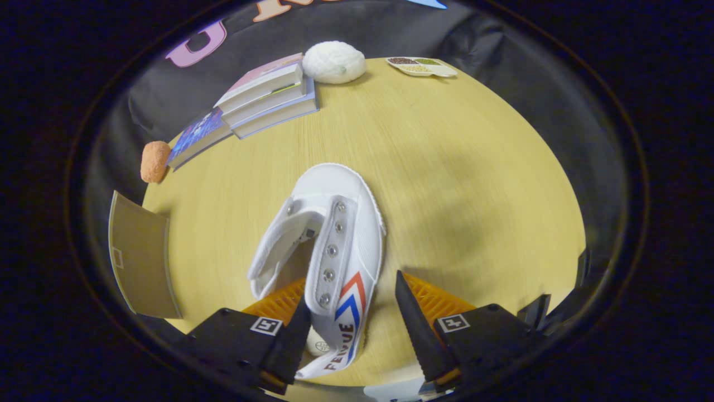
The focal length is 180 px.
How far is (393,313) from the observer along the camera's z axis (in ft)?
0.51

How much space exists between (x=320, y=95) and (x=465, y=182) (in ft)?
1.06

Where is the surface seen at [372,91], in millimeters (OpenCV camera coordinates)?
(19, -260, 287)

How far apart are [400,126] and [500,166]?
163mm

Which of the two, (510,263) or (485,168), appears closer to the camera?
(510,263)

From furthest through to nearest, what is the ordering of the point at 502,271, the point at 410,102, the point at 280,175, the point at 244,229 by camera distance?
the point at 410,102
the point at 280,175
the point at 244,229
the point at 502,271

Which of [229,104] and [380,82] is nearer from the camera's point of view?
[229,104]

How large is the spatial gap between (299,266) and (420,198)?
0.518ft

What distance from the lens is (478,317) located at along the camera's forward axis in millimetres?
62

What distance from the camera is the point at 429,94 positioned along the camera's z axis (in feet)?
0.89

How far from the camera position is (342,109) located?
0.27 meters

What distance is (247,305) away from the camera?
0.16 m

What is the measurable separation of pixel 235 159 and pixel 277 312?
0.953 feet

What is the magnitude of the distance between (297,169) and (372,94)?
8.67 inches

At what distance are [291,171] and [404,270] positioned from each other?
0.19 metres

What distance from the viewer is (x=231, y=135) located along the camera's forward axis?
28.1 cm

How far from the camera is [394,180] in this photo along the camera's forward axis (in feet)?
0.68

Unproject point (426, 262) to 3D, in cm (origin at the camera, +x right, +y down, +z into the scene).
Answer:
(6.5, 6.3, 17.0)

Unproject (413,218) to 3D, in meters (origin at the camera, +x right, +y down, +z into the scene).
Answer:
(0.054, 0.012, 0.189)

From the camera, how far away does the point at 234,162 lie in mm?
248

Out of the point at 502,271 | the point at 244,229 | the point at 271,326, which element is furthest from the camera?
the point at 244,229

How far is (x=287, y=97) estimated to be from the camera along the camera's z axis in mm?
238

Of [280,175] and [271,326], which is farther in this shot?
[280,175]
